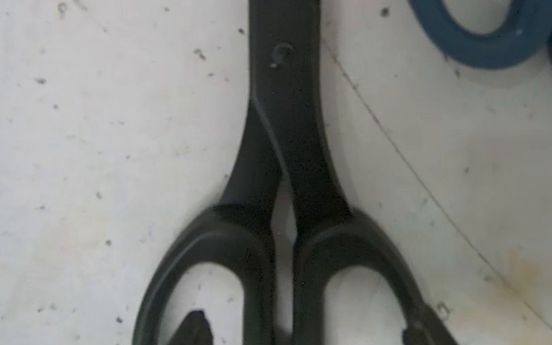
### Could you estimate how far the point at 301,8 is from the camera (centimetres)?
8.9cm, roughly.

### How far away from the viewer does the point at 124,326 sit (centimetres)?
Estimated at 13.1cm.

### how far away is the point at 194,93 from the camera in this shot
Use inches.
The depth is 4.1in.

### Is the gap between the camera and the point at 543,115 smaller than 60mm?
No

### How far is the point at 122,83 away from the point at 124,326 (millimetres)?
About 61mm, straight-line.

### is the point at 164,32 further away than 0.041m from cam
Yes

